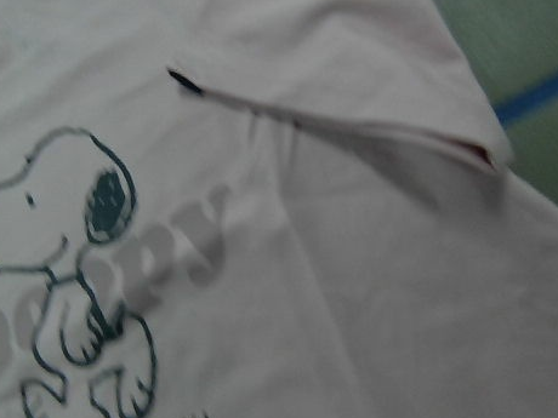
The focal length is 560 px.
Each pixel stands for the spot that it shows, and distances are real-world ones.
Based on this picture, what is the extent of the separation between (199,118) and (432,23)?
11.9 centimetres

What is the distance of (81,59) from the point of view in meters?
0.32

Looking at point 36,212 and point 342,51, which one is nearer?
point 342,51

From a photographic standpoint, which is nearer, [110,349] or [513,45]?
[513,45]

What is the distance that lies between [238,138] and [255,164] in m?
0.02

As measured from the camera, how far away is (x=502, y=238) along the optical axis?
0.23 meters

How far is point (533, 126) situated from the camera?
0.765ft

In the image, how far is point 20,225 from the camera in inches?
12.32

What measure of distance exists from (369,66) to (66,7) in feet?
0.61

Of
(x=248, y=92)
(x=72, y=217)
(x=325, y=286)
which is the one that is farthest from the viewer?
(x=72, y=217)

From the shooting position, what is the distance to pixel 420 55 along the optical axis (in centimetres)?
25.2

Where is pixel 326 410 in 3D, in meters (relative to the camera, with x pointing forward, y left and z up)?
(0.243, -0.021, -0.087)

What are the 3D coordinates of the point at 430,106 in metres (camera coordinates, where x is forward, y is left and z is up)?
(0.247, -0.065, 0.045)

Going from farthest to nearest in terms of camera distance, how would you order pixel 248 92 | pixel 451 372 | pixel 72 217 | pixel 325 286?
pixel 72 217 > pixel 248 92 > pixel 325 286 > pixel 451 372

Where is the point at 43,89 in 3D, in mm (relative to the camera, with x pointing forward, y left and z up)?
(322, 137, 70)

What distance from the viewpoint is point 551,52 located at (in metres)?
0.24

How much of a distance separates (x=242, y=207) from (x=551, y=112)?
5.45 inches

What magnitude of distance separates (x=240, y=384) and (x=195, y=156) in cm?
11.3

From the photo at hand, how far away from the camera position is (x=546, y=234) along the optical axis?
225mm

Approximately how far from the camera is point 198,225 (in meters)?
0.27

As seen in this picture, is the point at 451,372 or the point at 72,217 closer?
the point at 451,372

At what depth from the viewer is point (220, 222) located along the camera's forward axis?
271 millimetres

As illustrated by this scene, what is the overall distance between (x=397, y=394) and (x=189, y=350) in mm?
99
